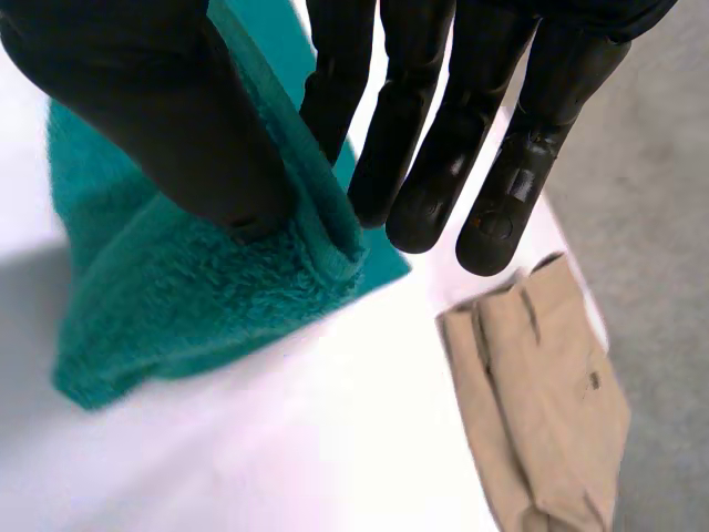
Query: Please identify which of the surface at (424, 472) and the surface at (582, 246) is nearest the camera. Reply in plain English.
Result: Closer: the surface at (424, 472)
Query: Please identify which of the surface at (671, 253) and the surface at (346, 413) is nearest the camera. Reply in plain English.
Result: Closer: the surface at (346, 413)
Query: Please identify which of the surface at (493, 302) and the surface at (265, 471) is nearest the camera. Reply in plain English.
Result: Closer: the surface at (265, 471)
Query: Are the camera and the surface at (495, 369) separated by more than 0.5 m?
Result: No
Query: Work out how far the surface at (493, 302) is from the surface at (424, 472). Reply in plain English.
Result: About 0.142 m, straight-line.
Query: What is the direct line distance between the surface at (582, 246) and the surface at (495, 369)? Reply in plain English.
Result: They're about 0.437 m apart.
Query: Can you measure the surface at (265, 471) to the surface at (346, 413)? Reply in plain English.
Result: Roughly 0.069 m.
